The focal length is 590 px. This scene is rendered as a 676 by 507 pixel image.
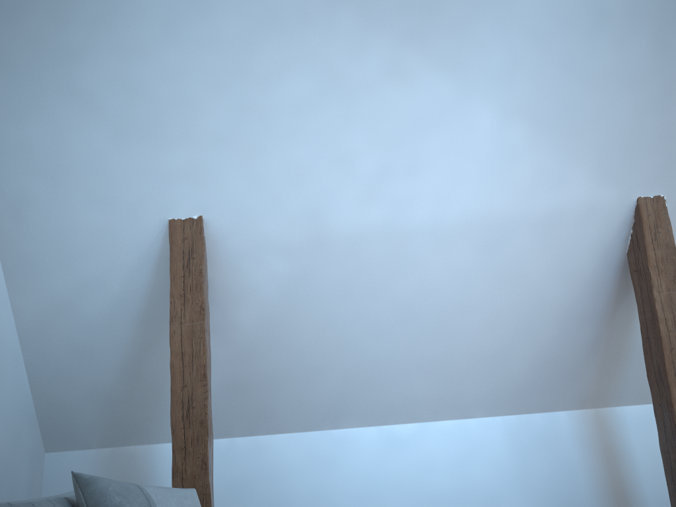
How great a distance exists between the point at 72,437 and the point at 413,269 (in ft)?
6.28

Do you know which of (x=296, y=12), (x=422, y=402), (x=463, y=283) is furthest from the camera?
(x=422, y=402)

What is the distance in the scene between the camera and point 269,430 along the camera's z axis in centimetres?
307

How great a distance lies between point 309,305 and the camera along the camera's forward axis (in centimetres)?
285

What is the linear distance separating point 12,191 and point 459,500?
8.55ft

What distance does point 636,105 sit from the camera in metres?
2.67

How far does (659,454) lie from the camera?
3.19 m

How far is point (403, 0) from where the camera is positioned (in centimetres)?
241

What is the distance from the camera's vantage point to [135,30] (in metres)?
2.34

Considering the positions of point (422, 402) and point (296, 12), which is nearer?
point (296, 12)

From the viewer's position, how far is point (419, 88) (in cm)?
254

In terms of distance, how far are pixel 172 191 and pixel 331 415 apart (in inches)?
55.8

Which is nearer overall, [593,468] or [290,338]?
[290,338]

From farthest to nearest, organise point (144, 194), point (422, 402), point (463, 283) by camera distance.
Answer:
1. point (422, 402)
2. point (463, 283)
3. point (144, 194)

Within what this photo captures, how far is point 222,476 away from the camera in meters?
3.00

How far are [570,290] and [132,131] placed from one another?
2223 millimetres

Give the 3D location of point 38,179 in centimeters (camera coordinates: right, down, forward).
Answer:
(-128, -32, 251)

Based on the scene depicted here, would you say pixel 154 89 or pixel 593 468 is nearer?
pixel 154 89

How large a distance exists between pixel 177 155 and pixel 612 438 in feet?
8.89

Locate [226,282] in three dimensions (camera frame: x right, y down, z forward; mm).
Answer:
(-528, 139, 2761)

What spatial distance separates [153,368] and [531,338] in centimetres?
192

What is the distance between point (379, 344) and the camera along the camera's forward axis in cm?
297

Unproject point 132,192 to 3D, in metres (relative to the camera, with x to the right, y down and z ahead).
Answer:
(-0.90, -0.27, 2.57)
